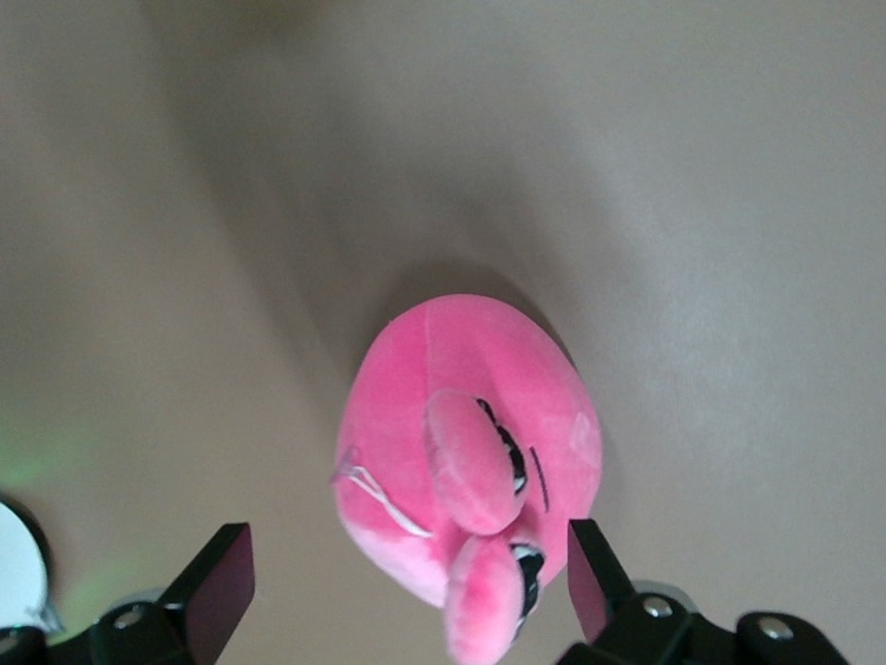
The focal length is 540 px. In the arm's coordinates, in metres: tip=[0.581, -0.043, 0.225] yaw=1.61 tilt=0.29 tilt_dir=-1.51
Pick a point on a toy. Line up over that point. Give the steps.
Toy: at (471, 414)
Spot straight below the gripper: (446, 481)
Offset right in the picture: about 0.005 m
Offset up in the picture: about 0.021 m
Picture right, in the arm's axes = (cos(yaw), sin(yaw)) = (cos(1.61), sin(1.61)) = (-0.039, 0.999)
Picture up, in the arm's axes = (-sin(yaw), cos(yaw)) = (-0.999, -0.039)
Move = offset right * picture right + offset up * picture up = 0.005 * (-0.039, 0.999) + 0.021 * (-0.999, -0.039) = (-0.021, 0.004) m
Goal = tip + move = (0.581, -0.043) + (-0.021, 0.004) = (0.560, -0.039) m
Distance to move = sqrt((-0.021)^2 + 0.004^2) = 0.021 m
Lined up to begin with (within 0.02 m)? 0.021 >= 0.02, so no
